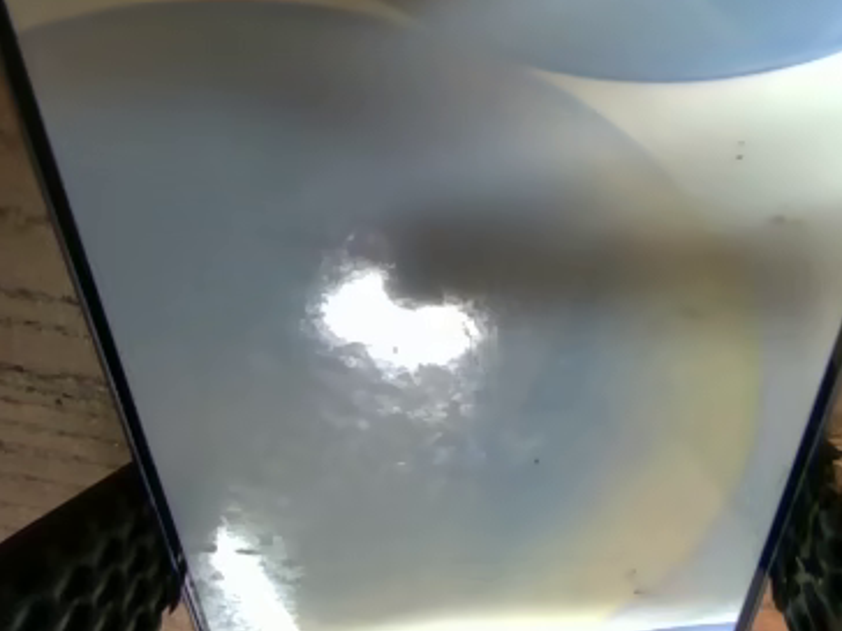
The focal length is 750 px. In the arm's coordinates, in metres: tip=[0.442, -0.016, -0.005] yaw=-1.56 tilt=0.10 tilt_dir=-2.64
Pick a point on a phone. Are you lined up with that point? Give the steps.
Phone: at (473, 283)
Going straight down, the gripper lands at: (442, 500)
Error right in the image ~ 0.002 m
Error up in the image ~ 0.035 m
Image right, in the arm's axes = (cos(yaw), sin(yaw)) = (cos(-1.56), sin(-1.56)) = (0.011, -1.000)
Image up, in the arm's axes = (-sin(yaw), cos(yaw)) = (1.000, 0.011)
Move = error right * image right + error up * image up = 0.002 * (0.011, -1.000) + 0.035 * (1.000, 0.011) = (0.035, -0.002) m
Target = tip + move = (0.442, -0.016) + (0.035, -0.002) = (0.477, -0.018) m
Length of the move = sqrt(0.035**2 + (-0.002)**2) = 0.035 m
Lined up (within 0.02 m)? 0.035 >= 0.02, so no
